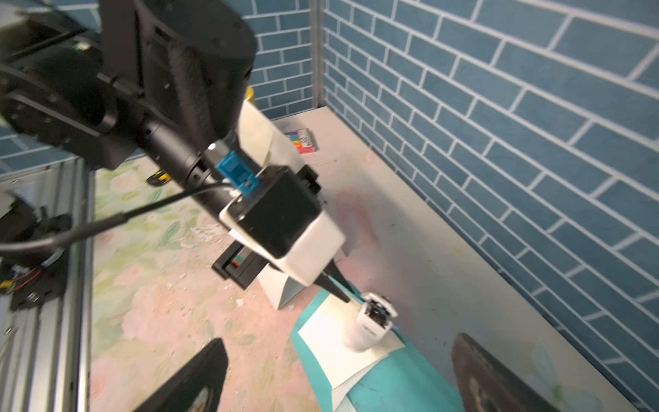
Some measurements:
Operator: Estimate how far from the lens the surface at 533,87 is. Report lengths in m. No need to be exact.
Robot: 0.34 m, roughly.
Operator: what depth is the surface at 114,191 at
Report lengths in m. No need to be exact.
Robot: Estimated at 0.58 m.
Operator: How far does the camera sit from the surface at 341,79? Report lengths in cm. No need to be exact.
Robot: Maybe 75 cm.
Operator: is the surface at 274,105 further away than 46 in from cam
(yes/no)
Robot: no
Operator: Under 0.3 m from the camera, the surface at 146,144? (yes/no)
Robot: yes
